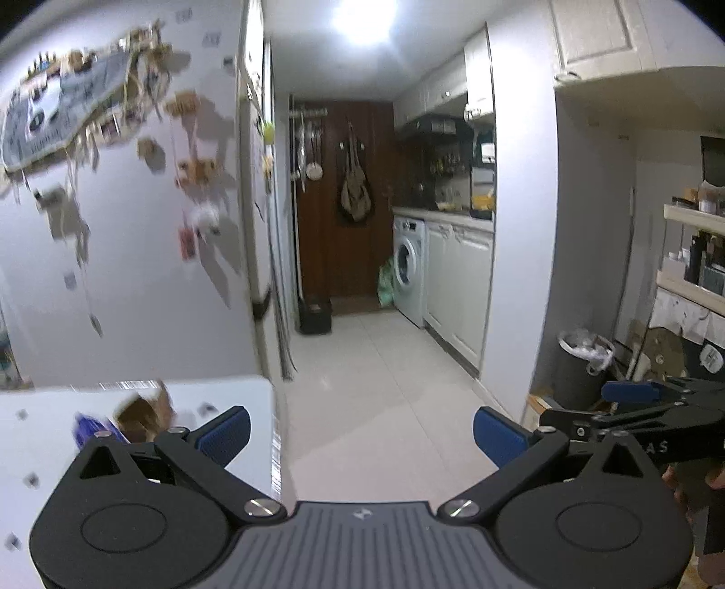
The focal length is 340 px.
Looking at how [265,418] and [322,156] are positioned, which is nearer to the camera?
[265,418]

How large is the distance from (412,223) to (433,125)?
0.789 metres

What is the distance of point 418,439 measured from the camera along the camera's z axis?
145.4 cm

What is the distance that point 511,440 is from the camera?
10.5cm

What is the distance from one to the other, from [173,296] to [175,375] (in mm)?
283

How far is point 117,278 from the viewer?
86.9 cm

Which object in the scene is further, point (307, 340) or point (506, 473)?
point (307, 340)

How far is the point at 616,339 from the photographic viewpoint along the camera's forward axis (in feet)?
3.675

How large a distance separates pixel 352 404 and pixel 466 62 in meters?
1.966

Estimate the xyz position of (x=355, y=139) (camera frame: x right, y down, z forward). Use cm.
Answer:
(-6.2, -173.0, 271.2)

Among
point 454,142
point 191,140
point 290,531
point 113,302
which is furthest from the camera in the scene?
point 454,142

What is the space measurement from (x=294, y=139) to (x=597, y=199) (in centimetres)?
230.4

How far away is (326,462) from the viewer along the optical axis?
4.356 feet

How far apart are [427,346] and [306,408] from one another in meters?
1.029

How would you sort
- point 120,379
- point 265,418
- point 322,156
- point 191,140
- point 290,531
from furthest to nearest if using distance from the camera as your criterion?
point 322,156, point 120,379, point 191,140, point 265,418, point 290,531

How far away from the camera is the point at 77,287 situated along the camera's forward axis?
2.747ft

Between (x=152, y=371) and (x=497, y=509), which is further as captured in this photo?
(x=152, y=371)

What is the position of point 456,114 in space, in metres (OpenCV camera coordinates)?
(0.682, -1.567, 2.019)

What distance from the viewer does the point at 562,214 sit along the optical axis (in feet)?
3.308

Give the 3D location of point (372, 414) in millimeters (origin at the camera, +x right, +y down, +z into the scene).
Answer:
(51, 411, 1633)

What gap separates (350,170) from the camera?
279.4 cm

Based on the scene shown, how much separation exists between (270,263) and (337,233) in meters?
1.700

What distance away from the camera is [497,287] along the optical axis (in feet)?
4.903
